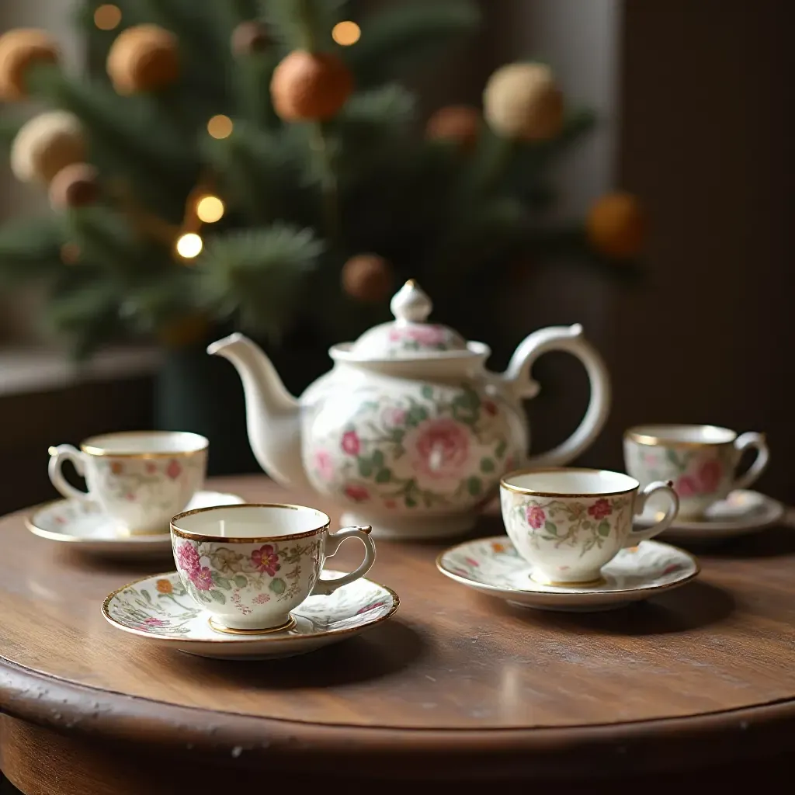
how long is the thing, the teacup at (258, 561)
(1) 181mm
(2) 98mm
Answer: 2
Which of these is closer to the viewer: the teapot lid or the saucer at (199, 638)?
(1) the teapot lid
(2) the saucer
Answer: 2
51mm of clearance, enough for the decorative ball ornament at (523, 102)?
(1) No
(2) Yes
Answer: 1
